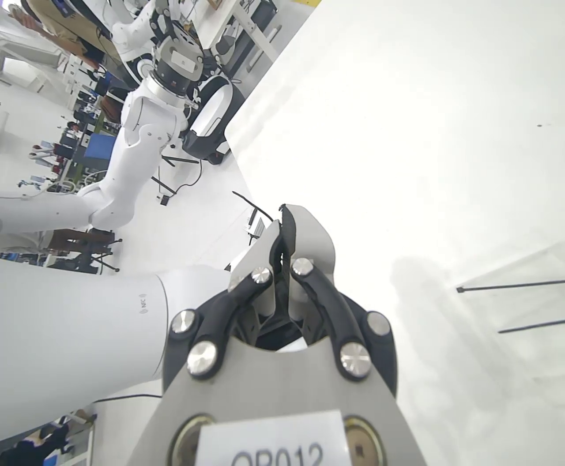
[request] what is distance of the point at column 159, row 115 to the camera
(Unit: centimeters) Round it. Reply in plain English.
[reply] That's 41 centimeters.
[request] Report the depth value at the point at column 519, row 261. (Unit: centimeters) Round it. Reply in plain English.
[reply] 20 centimeters.
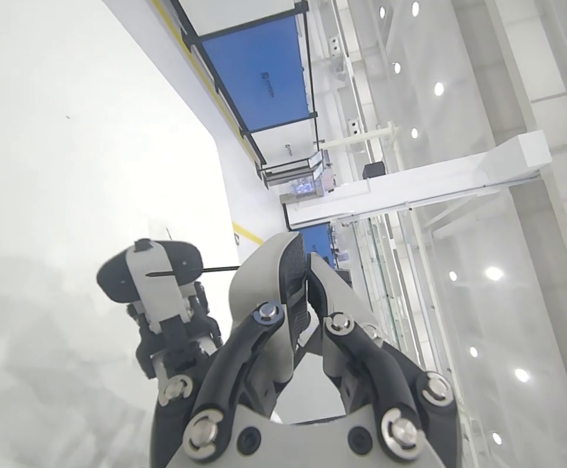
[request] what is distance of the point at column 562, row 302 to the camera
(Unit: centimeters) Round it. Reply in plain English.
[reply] That's 227 centimeters.
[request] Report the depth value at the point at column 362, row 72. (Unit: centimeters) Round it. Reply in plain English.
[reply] 467 centimeters.
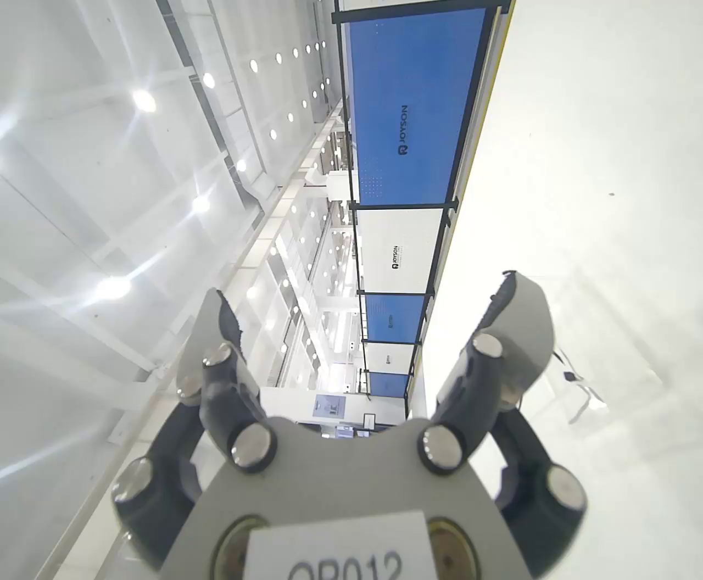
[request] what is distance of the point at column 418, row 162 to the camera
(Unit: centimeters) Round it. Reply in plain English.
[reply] That's 224 centimeters.
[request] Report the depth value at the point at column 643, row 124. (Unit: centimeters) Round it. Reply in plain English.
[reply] 15 centimeters.
